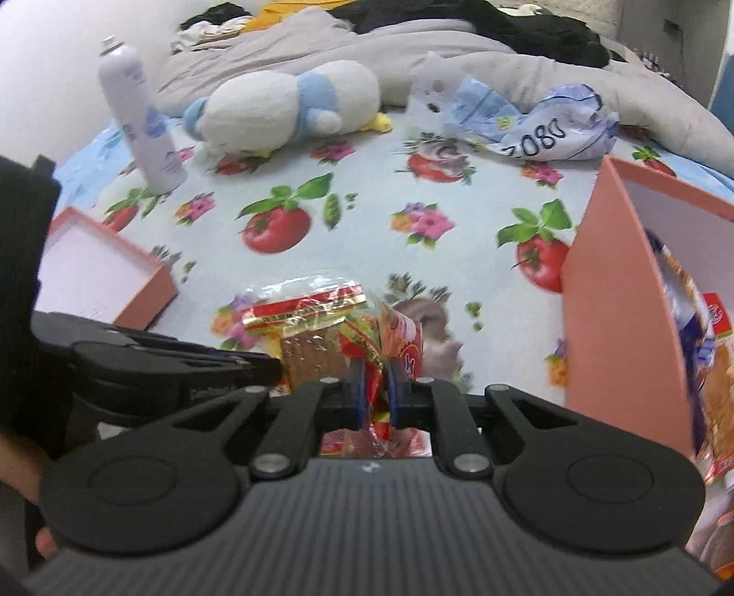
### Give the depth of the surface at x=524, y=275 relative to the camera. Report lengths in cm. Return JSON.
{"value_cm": 27.0}

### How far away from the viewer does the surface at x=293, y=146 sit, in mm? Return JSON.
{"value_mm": 421}

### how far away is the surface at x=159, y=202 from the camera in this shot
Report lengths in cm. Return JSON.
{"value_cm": 37.8}

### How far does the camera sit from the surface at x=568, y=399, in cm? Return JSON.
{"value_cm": 19.3}

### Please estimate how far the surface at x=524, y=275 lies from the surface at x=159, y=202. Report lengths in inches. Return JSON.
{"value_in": 17.2}

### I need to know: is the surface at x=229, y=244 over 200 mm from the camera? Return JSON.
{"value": true}

